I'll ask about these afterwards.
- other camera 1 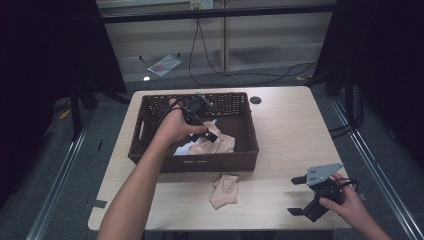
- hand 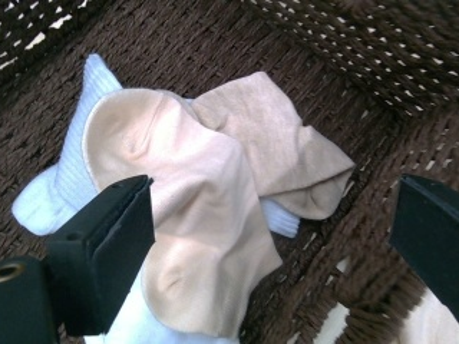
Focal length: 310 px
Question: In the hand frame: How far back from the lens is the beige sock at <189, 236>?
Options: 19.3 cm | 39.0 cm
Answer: 19.3 cm

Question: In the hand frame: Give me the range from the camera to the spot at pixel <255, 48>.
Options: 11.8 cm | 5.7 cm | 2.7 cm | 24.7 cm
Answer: 24.7 cm

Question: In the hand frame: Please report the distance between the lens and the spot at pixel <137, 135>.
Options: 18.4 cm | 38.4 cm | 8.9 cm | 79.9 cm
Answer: 18.4 cm

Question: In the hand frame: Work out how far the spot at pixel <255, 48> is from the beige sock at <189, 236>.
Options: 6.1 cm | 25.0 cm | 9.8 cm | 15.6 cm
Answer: 15.6 cm

